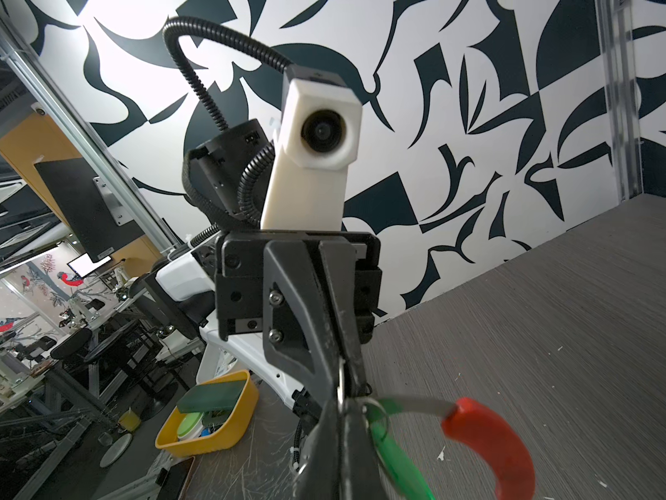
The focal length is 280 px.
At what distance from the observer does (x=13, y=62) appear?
54.3cm

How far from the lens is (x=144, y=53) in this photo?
1.812ft

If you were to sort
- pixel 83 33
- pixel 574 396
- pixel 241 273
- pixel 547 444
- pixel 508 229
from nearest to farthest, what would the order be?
1. pixel 241 273
2. pixel 547 444
3. pixel 574 396
4. pixel 83 33
5. pixel 508 229

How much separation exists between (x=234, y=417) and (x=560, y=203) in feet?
2.932

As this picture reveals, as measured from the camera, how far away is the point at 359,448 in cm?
6.8

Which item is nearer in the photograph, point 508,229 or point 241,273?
point 241,273

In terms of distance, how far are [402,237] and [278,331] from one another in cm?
59.5

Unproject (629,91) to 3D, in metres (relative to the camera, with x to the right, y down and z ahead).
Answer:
(0.608, -0.305, 0.562)

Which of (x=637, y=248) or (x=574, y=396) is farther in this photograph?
(x=637, y=248)

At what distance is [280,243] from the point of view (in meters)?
0.142

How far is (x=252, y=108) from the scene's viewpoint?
0.587 meters

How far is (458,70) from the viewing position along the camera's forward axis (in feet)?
1.869

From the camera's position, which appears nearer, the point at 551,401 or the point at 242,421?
the point at 551,401

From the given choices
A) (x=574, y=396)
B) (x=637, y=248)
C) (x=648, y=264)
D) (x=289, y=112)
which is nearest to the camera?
(x=289, y=112)

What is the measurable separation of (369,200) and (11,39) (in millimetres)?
739

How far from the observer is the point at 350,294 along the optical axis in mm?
127

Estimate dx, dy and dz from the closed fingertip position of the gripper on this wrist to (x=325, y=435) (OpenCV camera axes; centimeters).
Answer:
(-0.3, -0.6, -2.0)

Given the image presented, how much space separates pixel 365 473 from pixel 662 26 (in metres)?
0.816

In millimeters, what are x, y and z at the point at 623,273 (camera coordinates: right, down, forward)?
(511, 39, 478)

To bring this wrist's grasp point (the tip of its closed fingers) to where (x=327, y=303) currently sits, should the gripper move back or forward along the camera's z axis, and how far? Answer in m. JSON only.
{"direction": "forward", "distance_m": 0.028}

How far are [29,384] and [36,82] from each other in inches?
106.06

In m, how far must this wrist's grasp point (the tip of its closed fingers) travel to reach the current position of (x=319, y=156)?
0.101

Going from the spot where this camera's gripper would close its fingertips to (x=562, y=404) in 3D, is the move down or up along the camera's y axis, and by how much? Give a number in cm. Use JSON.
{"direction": "down", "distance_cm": 14.7}

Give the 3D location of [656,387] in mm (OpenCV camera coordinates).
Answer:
(405, 161, 338)

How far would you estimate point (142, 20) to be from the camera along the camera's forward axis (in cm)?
53.4

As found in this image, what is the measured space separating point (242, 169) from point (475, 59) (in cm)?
58.8

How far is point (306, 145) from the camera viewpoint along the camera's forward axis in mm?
131
